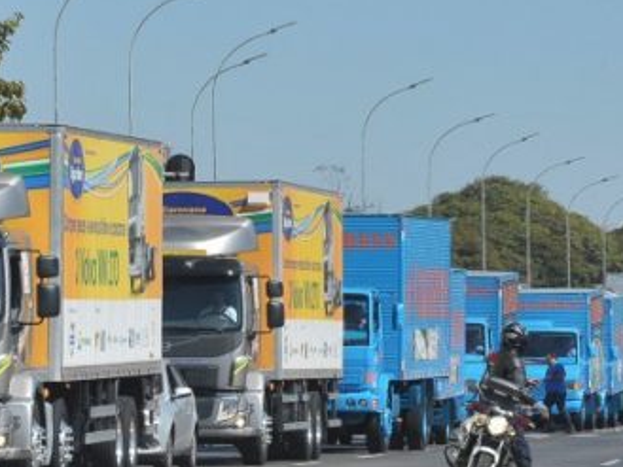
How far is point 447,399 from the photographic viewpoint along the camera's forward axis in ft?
182

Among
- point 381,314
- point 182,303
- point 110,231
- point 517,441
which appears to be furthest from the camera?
point 381,314

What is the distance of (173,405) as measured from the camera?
3754cm

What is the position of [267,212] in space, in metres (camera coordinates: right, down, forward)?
(-0.59, -0.28, 42.92)

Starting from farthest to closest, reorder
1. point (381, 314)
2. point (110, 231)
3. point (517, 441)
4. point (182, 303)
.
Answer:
1. point (381, 314)
2. point (182, 303)
3. point (110, 231)
4. point (517, 441)

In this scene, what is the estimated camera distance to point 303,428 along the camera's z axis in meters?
44.9

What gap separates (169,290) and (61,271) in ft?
28.2

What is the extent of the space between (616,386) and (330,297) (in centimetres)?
3404

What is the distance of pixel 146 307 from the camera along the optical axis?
3586 centimetres

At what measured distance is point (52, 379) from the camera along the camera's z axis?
3160cm

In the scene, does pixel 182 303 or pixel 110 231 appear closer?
pixel 110 231

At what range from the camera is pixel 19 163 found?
3155 cm

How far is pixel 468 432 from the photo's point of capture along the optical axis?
1131 inches

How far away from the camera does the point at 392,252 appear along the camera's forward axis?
50.2 m

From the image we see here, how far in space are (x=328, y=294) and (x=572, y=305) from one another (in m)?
28.1

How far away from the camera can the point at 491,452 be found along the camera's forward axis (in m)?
28.7

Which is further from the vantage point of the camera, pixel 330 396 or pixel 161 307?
pixel 330 396

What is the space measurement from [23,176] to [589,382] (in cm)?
4297

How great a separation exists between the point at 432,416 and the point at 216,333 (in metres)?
14.5

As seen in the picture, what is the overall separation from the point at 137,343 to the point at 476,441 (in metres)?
7.40

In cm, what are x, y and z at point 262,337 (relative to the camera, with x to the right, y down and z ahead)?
(-66, 139, 4252)

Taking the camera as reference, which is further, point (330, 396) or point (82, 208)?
point (330, 396)

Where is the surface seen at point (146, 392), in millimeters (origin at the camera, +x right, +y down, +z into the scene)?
(-1882, 1818, 36373)
